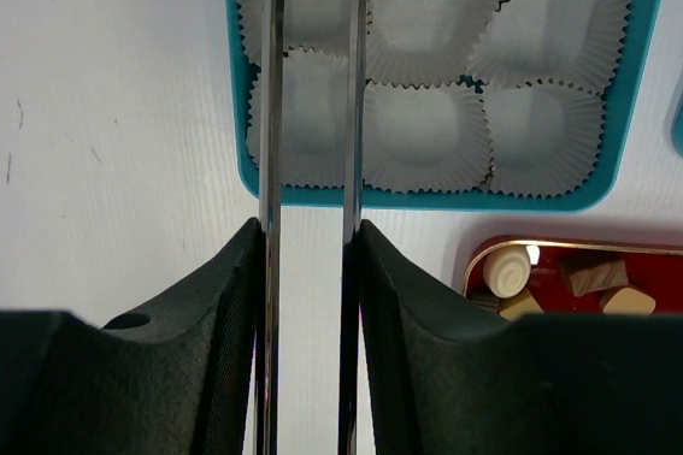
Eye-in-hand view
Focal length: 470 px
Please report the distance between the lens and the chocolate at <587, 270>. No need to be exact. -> 28 centimetres, roughly.
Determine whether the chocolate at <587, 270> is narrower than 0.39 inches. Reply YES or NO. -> NO
